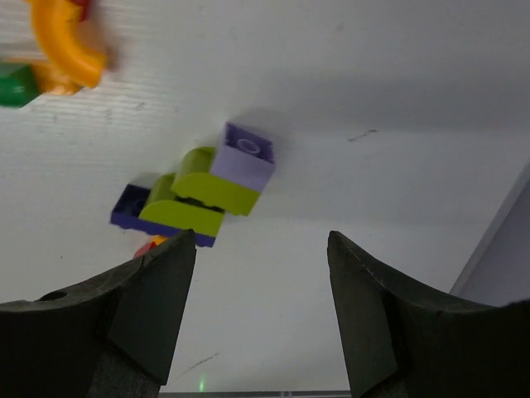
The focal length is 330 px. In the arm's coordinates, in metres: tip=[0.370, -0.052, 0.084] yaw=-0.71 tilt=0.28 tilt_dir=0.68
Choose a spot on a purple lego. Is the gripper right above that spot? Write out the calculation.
Purple lego: pixel (243, 161)
Where the gripper would land: (259, 191)
Gap right in the picture ~ -0.007 m
Gap up in the picture ~ 0.018 m
Picture right, in the arm's axes = (cos(yaw), sin(yaw)) = (cos(-0.71), sin(-0.71)) = (0.758, -0.652)
Picture up, in the arm's axes = (-sin(yaw), cos(yaw)) = (0.652, 0.758)
Move = gap right * picture right + gap up * picture up = -0.007 * (0.758, -0.652) + 0.018 * (0.652, 0.758) = (0.006, 0.018) m
Target = tip + move = (0.370, -0.052) + (0.006, 0.018) = (0.376, -0.034) m
Distance to move = sqrt(0.006**2 + 0.018**2) = 0.019 m
Lined up (within 0.02 m)? 0.019 < 0.02, so yes
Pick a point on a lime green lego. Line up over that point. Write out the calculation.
Lime green lego: pixel (194, 182)
Where the gripper would land: (259, 191)
Gap right in the picture ~ -0.035 m
Gap up in the picture ~ 0.005 m
Picture right, in the arm's axes = (cos(yaw), sin(yaw)) = (cos(-0.71), sin(-0.71)) = (0.758, -0.652)
Picture up, in the arm's axes = (-sin(yaw), cos(yaw)) = (0.652, 0.758)
Move = gap right * picture right + gap up * picture up = -0.035 * (0.758, -0.652) + 0.005 * (0.652, 0.758) = (-0.023, 0.027) m
Target = tip + move = (0.370, -0.052) + (-0.023, 0.027) = (0.347, -0.025) m
Distance to move = sqrt((-0.023)**2 + 0.027**2) = 0.035 m
Lined up before moving (within 0.02 m)? 0.035 >= 0.02, so no
